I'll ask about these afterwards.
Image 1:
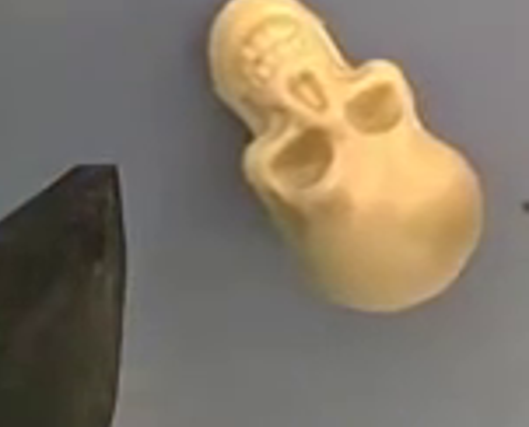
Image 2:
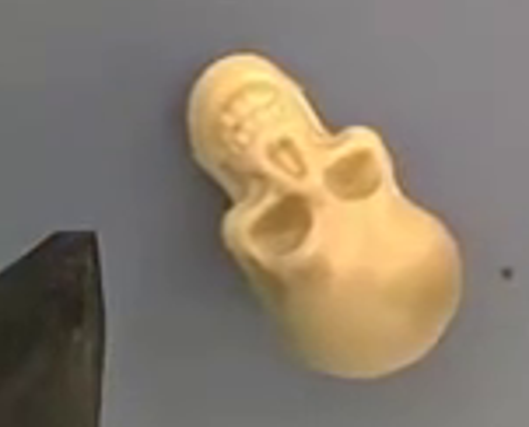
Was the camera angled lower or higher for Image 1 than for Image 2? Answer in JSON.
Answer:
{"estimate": "lower"}
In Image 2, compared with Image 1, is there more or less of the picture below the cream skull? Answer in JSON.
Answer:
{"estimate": "less"}
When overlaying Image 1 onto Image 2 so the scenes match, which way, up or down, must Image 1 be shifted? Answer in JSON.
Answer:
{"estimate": "down"}
